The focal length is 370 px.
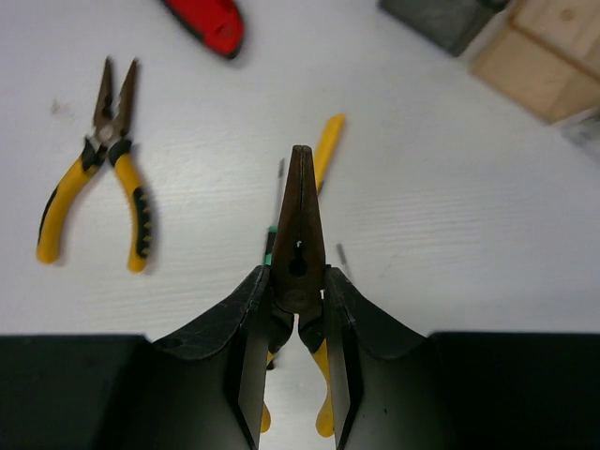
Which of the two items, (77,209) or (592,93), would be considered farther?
(77,209)

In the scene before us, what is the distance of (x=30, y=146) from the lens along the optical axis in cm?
27.8

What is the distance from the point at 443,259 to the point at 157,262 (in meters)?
0.205

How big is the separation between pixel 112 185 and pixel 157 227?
4.8 cm

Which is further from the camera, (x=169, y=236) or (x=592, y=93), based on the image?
(x=169, y=236)

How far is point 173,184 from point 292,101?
0.106 m

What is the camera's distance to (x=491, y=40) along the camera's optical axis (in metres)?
0.227

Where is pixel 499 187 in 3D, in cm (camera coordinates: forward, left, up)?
(26.2, -14.4, 2.6)

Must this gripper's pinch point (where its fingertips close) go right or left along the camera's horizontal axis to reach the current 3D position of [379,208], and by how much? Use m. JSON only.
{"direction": "right", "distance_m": 0.059}

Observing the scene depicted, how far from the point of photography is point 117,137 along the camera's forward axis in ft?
0.868

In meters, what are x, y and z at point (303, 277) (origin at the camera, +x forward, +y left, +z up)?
(0.141, -0.002, -0.021)

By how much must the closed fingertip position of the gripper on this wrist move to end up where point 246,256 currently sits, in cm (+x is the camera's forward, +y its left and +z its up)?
(11.7, 3.6, -0.3)

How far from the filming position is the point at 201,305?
10.45 inches

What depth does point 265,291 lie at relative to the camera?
0.396 feet

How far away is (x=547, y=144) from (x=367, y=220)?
14.0 cm

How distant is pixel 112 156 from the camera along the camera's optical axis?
0.263m

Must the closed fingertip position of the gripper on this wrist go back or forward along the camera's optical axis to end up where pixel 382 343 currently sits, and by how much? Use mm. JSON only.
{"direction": "back", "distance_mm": 77}

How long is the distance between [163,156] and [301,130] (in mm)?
104

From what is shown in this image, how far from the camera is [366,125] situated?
0.880ft

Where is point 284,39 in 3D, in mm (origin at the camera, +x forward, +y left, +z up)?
(274, 9, 137)

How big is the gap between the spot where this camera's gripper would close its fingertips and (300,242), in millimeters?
16

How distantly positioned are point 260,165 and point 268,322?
0.523 feet

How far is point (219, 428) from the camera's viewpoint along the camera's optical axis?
6.6cm

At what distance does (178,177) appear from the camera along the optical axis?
271 millimetres

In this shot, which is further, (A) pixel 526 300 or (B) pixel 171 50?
(B) pixel 171 50
